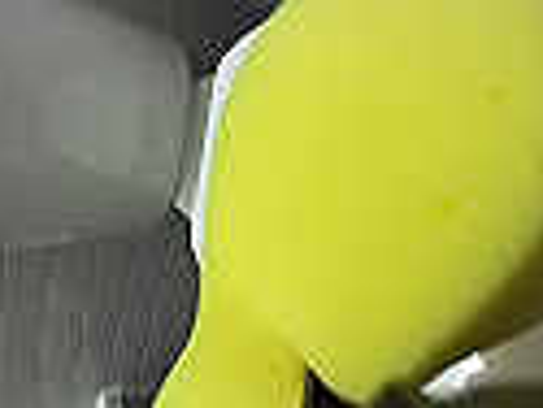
Please tell me the depth of the surface at <145, 327> as seen from the camera. I need it in cm.
96.0
How far away from the viewer does the surface at <115, 349> sit? I need it in cm.
93.4
Estimate the camera's range to the surface at <132, 110>. I need it in cm.
55.4
is the surface at <232, 41> behind the surface at <136, 97> depth-wise
yes
Checking: how far is the surface at <54, 102> from my camera right now? I need it in cm.
49.5
How far back from the lens is the surface at <84, 58>? I need it in cm.
50.6
Find the distance between the surface at <54, 102> and the surface at <136, 97>. I need it in cm.
10.7
